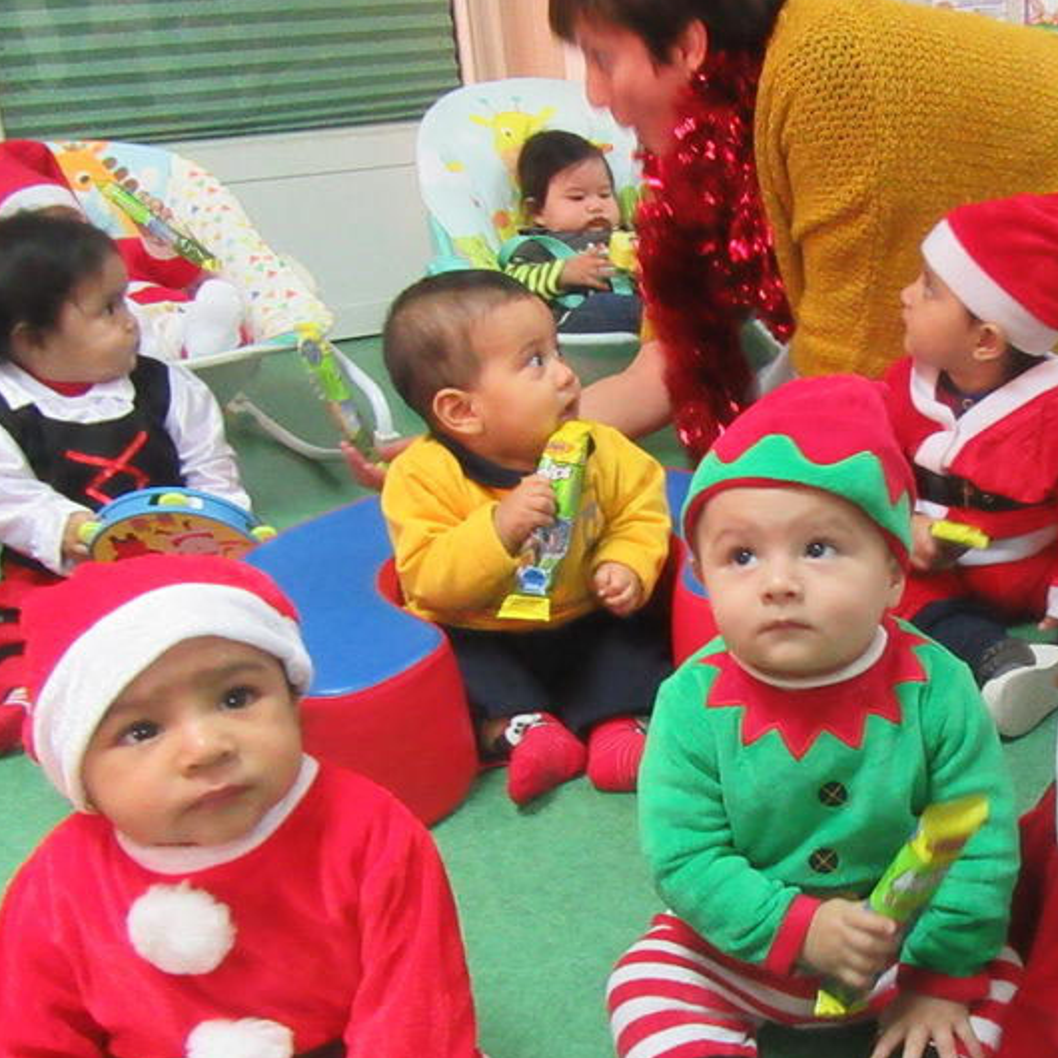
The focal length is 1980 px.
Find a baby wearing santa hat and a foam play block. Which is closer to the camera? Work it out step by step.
Baby wearing santa hat: at (1011, 446), depth ≈ 164.0 cm
Foam play block: at (374, 663), depth ≈ 146.6 cm
Compare the depths: 146.6 < 164.0
Closer to the camera: foam play block
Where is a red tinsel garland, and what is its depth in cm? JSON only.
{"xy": [709, 248], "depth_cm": 181.1}
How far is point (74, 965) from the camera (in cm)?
106.0
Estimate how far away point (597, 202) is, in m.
2.47
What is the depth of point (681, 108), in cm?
171.5
